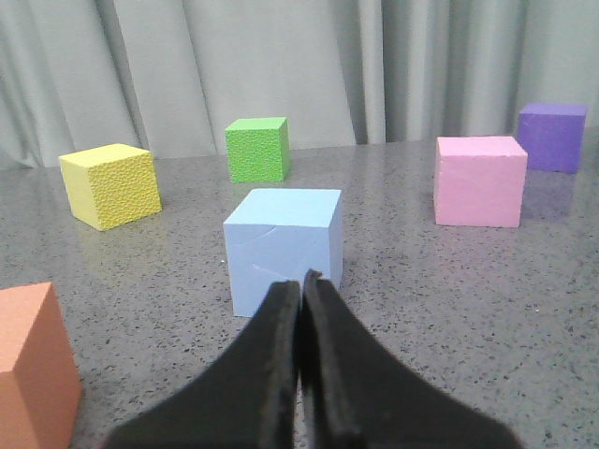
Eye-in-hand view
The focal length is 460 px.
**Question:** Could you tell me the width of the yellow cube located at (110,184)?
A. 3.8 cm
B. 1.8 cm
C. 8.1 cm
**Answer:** C. 8.1 cm

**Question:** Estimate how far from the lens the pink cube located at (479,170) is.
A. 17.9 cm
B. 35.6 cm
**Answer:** B. 35.6 cm

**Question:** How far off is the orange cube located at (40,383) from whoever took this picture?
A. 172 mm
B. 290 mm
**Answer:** A. 172 mm

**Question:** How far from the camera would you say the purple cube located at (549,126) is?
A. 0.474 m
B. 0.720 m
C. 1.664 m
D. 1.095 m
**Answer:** A. 0.474 m

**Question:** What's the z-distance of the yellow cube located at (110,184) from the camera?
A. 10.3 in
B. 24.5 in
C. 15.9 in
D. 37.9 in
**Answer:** C. 15.9 in

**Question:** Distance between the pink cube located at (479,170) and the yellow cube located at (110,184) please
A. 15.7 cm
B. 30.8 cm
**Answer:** B. 30.8 cm

